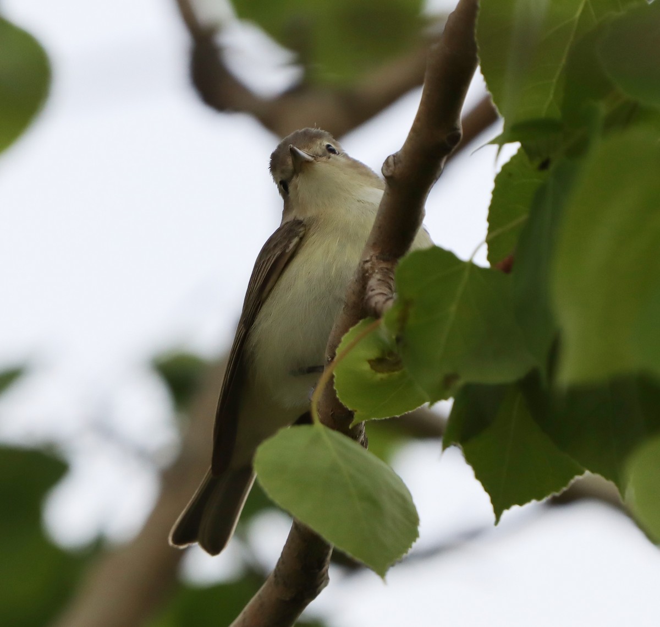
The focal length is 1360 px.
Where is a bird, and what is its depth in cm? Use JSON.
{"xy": [284, 320], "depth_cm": 35.7}
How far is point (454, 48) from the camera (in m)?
0.22
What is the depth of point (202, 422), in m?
0.42
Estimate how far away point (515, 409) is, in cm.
22.1
